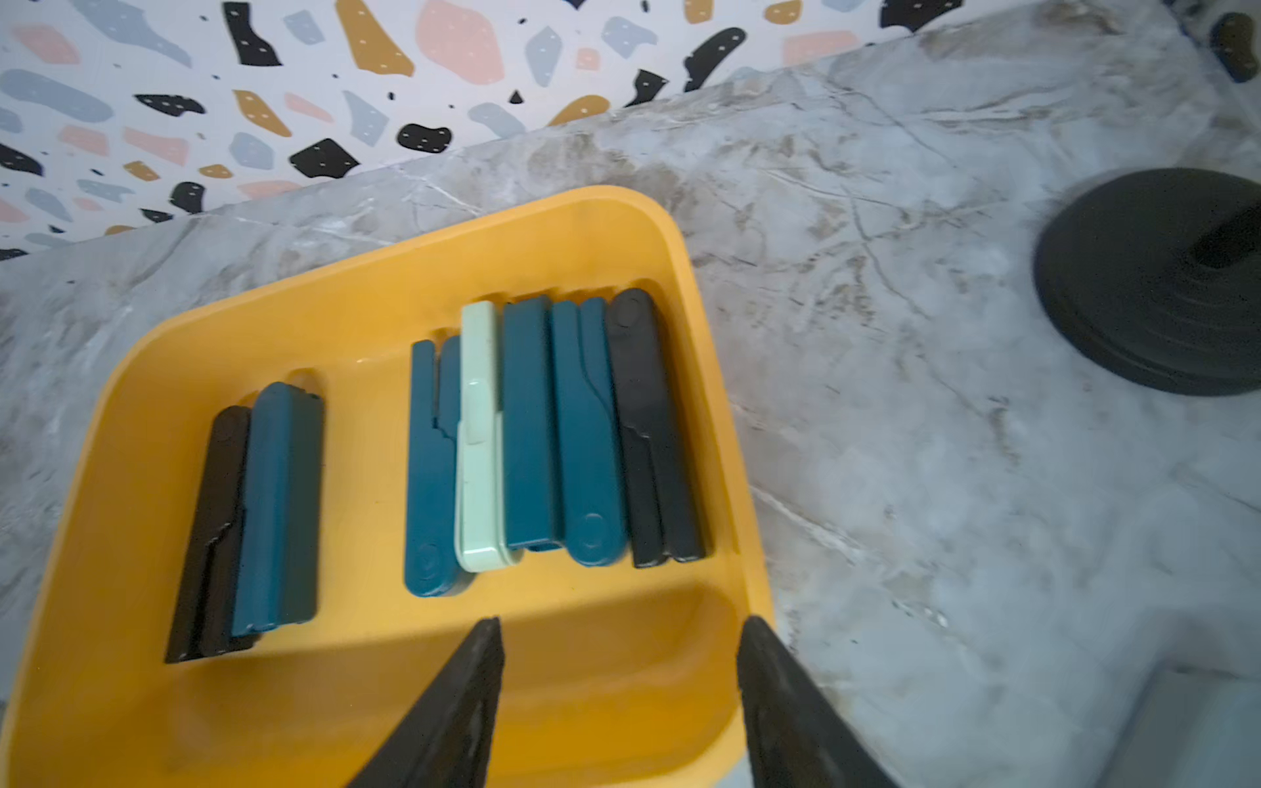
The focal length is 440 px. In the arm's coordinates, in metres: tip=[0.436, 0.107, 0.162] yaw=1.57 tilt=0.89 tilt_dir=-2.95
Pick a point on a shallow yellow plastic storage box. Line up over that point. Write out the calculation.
Shallow yellow plastic storage box: at (619, 704)
Spot straight below the gripper: (687, 615)
Offset right in the picture: about -0.032 m
Offset up in the picture: about -0.034 m
Picture right, in the arm's axes = (cos(yaw), sin(yaw)) = (cos(1.57), sin(1.57)) = (0.001, 1.000)
Picture up, in the arm's axes = (-sin(yaw), cos(yaw)) = (-1.000, 0.001)
Move = offset right * picture right + offset up * picture up = -0.032 * (0.001, 1.000) + (-0.034) * (-1.000, 0.001) = (0.034, -0.032) m
New position = tip + move = (0.436, 0.107) + (0.034, -0.032) = (0.470, 0.075) m
Length of the move = sqrt(0.034^2 + (-0.032)^2) = 0.047 m
Already lined up (within 0.02 m)? 0.047 >= 0.02, so no
